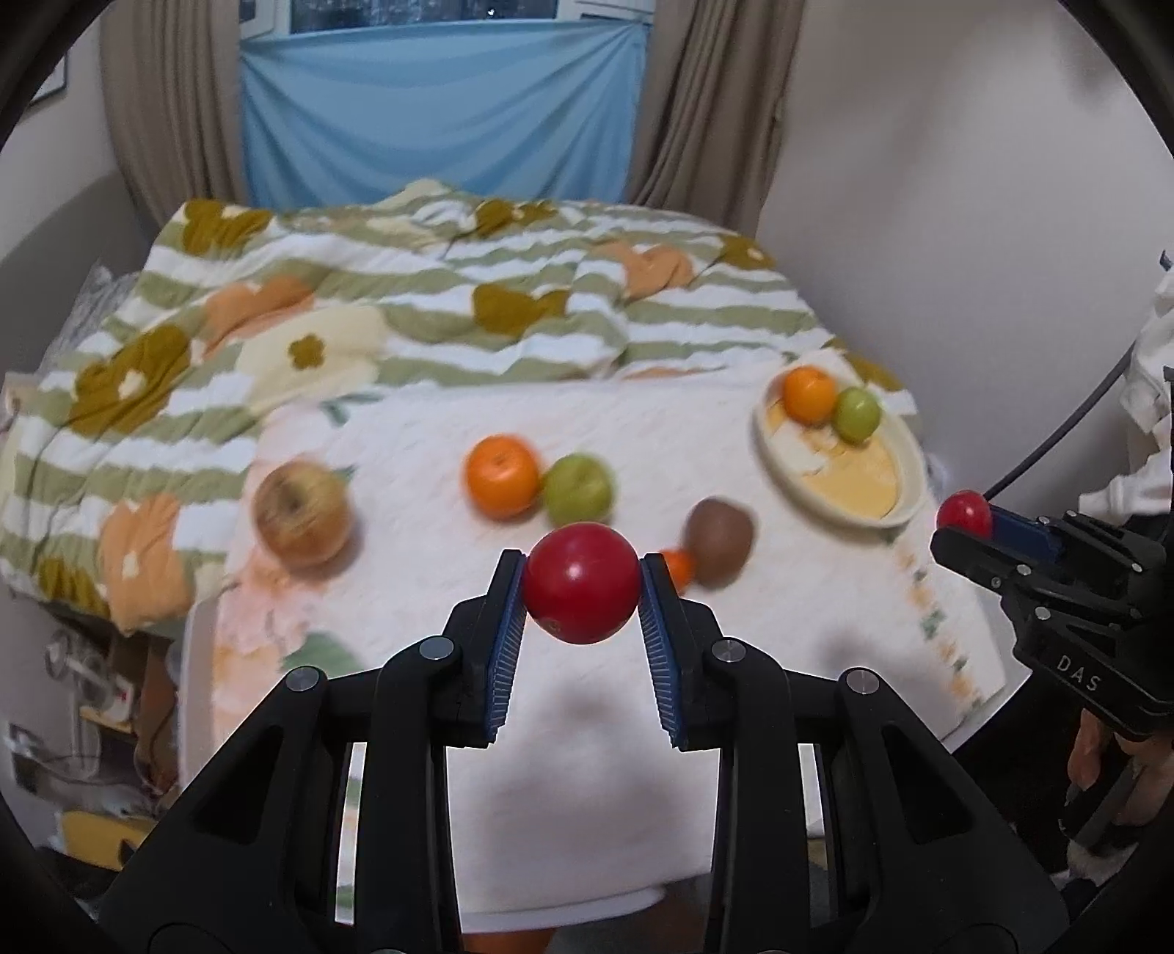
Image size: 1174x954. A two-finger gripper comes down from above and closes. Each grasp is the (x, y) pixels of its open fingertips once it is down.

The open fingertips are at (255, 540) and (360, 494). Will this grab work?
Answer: Yes

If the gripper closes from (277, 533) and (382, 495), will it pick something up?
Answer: No

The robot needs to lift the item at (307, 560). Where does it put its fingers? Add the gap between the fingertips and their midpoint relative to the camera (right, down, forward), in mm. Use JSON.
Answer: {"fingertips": [[259, 558], [356, 484]], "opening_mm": 90, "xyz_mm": [-188, 49, 263]}

